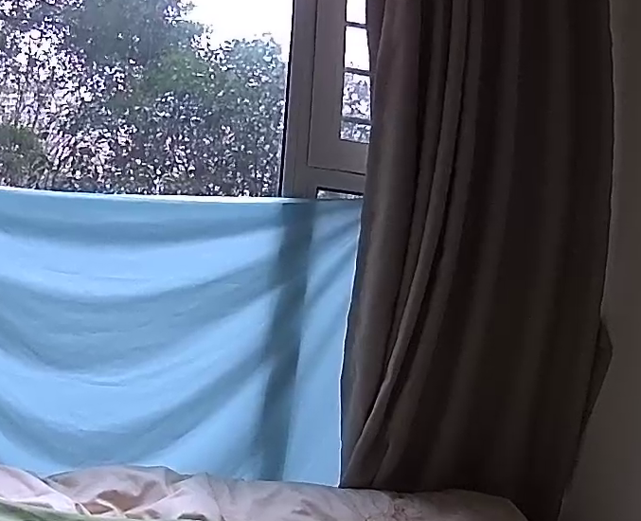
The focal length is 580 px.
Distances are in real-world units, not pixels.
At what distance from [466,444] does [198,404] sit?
0.600 meters

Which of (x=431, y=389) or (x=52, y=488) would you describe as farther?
(x=431, y=389)

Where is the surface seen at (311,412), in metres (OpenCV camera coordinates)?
(-0.019, 0.344, 1.293)

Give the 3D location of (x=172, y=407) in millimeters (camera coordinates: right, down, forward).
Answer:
(-320, 318, 1206)

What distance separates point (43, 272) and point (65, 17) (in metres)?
0.595

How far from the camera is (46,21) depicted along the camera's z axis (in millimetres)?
1144

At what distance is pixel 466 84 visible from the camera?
1.074 meters

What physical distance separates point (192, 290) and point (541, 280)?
73.5 centimetres

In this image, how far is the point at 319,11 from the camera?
1.240 m

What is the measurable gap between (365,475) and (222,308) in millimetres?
467

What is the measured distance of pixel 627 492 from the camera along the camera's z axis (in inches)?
38.23

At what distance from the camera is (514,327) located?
3.902ft

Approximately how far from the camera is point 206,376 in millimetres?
1225

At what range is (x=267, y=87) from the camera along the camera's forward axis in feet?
4.183

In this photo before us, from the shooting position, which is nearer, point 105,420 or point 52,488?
point 52,488

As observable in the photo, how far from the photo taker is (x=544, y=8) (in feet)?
3.612

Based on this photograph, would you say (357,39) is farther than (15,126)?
Yes

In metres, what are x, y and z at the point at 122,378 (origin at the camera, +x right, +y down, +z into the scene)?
(-0.421, 0.246, 1.170)

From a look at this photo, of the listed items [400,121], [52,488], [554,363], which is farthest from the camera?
[554,363]

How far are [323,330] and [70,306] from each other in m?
0.549

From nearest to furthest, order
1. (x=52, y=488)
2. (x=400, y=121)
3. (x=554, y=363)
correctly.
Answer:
(x=52, y=488), (x=400, y=121), (x=554, y=363)

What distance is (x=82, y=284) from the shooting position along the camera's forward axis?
1.136m

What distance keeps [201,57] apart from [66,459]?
95.3 cm
